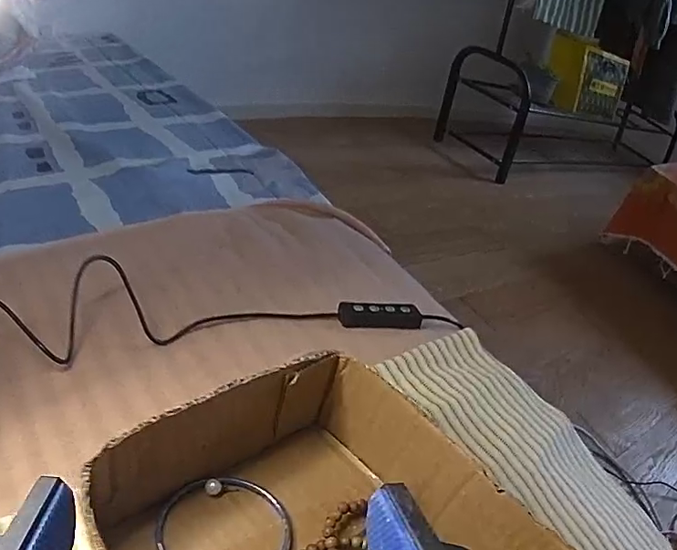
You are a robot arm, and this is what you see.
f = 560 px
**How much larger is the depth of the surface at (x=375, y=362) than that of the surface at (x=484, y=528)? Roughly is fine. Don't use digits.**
Fifteen centimetres

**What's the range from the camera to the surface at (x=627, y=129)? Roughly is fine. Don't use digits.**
Two hundred eighty-seven centimetres

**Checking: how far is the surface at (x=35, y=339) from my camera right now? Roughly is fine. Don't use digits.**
Thirty-five centimetres

